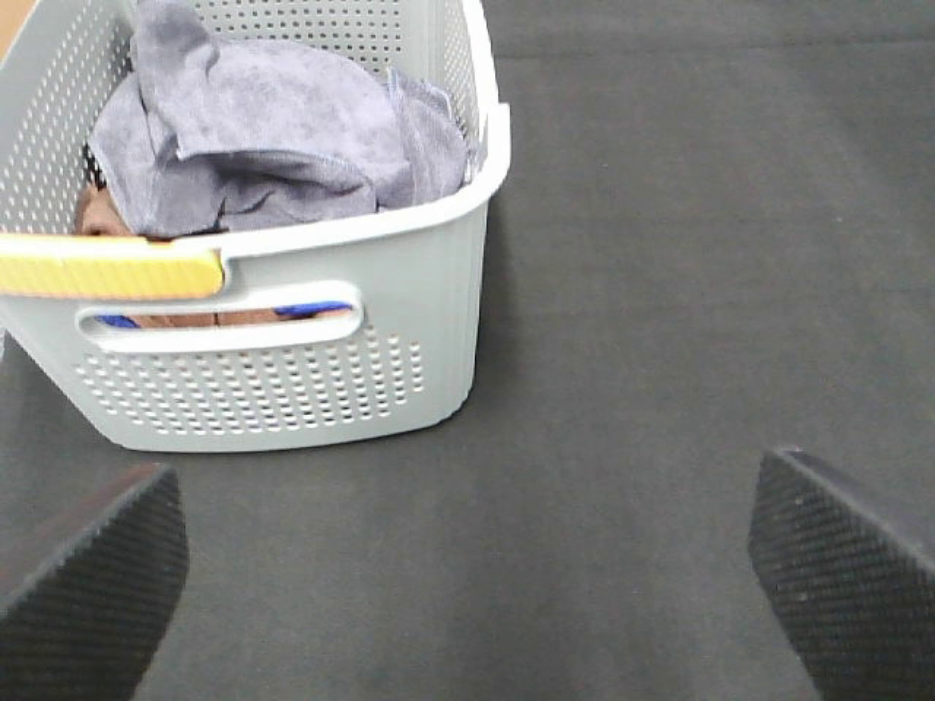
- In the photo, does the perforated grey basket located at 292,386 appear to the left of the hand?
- Yes.
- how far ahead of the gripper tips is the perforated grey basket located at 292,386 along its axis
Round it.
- 9 in.
